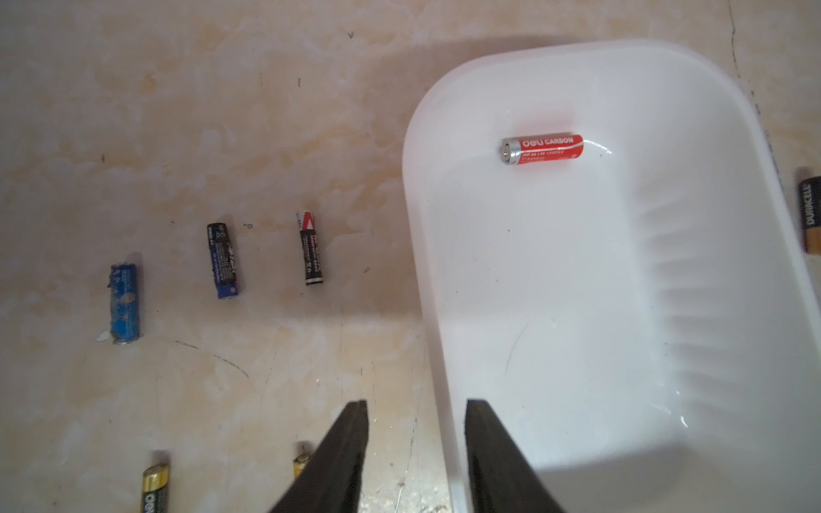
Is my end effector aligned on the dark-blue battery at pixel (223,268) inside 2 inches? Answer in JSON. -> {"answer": false}
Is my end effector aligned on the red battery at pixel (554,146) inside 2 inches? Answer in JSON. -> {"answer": false}
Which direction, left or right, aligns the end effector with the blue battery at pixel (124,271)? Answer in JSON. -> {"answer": "left"}
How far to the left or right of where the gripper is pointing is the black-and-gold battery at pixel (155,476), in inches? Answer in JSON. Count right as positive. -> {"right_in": -5.6}
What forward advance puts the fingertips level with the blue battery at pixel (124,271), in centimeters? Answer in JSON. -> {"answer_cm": 8.2}
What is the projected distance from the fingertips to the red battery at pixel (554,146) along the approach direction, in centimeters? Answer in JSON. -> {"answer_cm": 12.7}
